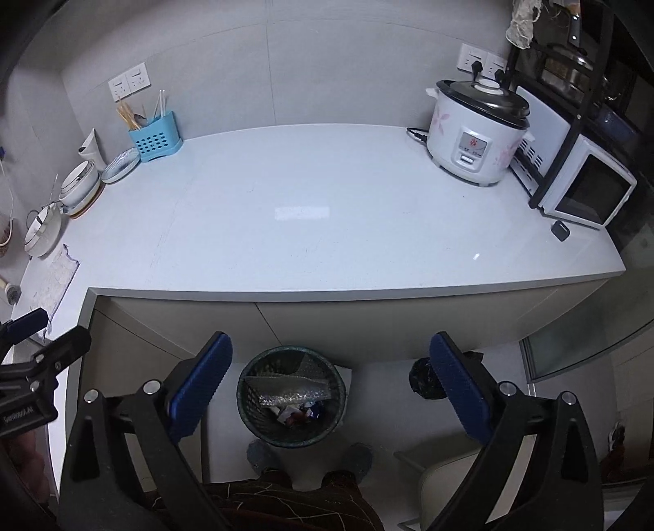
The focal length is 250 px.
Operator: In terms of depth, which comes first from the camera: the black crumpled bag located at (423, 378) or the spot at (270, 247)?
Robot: The spot at (270, 247)
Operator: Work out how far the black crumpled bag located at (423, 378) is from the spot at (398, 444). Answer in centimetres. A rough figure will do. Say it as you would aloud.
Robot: Thirty-four centimetres
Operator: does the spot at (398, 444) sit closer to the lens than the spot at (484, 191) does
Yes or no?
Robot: No
